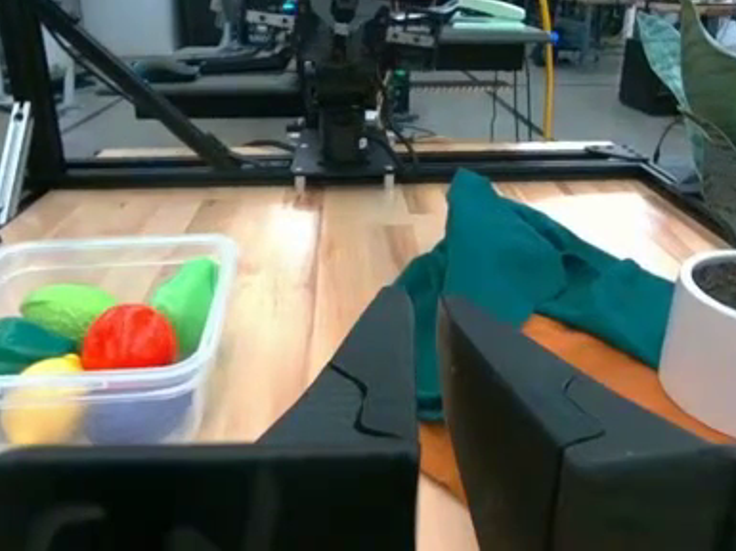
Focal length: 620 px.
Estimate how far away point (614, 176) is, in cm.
78.3
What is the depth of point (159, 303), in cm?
39.6
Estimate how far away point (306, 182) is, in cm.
76.0
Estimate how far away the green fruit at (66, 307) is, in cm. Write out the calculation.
Actual span ≈ 3.4 cm
Edges: (55, 331), (77, 286)
Span in pixels = √((77 - 55)² + (331 - 286)²) = 50 px
Distance = focal length × actual span / span in pixels = 620 × 3.4 / 50 = 42.2 cm
